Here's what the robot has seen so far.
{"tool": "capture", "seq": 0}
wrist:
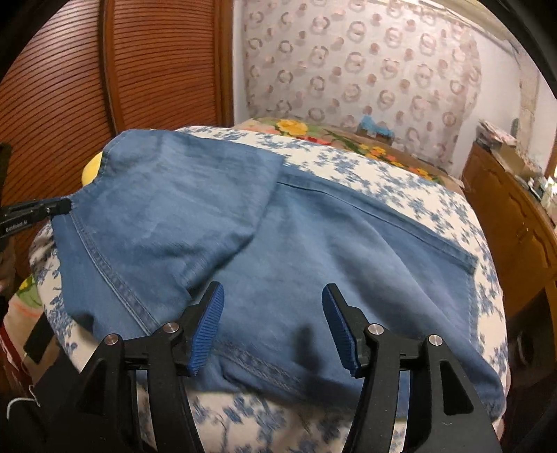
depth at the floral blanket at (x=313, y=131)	1.222 m
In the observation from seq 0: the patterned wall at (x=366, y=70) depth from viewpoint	1.335 m
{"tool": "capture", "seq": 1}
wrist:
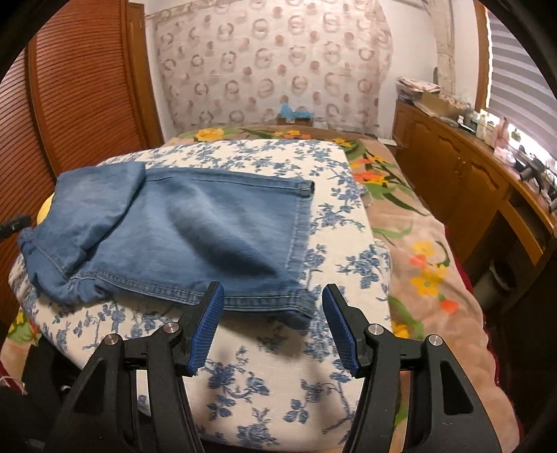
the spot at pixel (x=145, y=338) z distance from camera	0.068 m
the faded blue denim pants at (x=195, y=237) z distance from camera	0.210 m
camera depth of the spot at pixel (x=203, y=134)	1.318 m
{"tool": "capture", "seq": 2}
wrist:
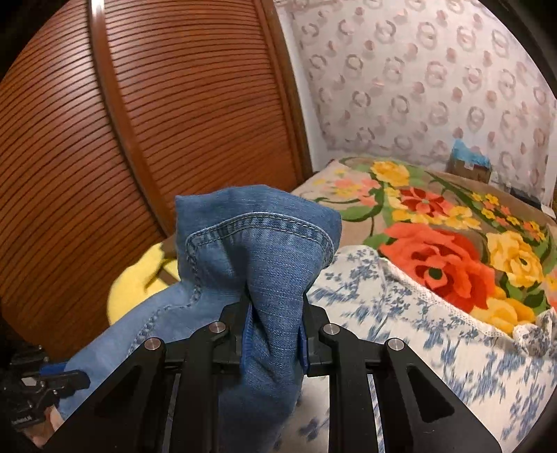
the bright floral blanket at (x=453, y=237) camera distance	0.529 m
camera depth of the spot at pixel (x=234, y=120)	0.688 m
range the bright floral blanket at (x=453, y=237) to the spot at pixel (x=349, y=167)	0.610 m
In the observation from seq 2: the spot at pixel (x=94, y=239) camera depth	0.453 m
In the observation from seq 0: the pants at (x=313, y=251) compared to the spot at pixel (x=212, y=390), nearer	the spot at pixel (x=212, y=390)
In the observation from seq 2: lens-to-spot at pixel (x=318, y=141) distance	1.893 m
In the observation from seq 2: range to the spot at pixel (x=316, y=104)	1.650 m
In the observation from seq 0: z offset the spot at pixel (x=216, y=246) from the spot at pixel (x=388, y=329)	0.037 m
